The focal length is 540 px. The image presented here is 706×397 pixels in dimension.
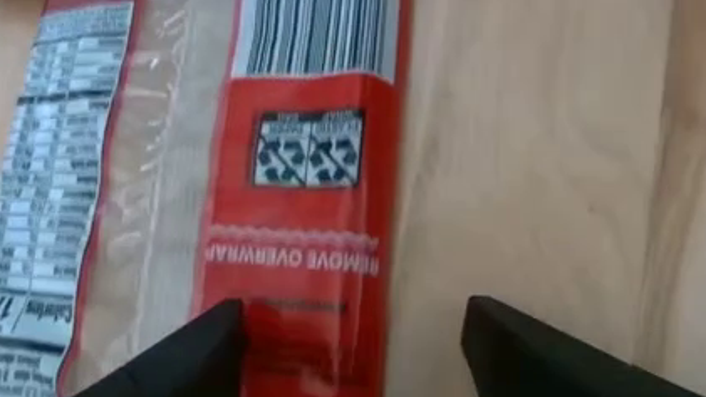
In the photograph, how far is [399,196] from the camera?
0.11m

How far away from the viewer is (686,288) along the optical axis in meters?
0.09

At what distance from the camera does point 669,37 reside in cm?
10.3

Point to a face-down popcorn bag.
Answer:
(302, 181)

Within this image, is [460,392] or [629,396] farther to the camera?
[460,392]

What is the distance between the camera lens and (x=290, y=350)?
0.10 m

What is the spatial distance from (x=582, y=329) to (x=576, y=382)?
2.4cm

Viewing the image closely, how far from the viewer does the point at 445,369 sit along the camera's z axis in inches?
3.75

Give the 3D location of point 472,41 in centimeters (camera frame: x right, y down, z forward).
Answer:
(2.3, -3.1, 11.1)

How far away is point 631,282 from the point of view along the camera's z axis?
93 millimetres

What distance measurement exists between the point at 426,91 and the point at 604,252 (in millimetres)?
44

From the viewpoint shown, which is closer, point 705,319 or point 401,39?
point 705,319

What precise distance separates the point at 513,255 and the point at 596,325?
0.057ft

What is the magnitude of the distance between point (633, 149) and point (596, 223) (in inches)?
0.58

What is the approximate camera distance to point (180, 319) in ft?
0.35

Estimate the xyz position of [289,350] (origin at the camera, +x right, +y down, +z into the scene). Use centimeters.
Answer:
(-1.1, 2.7, 9.5)

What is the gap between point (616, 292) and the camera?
0.09 meters
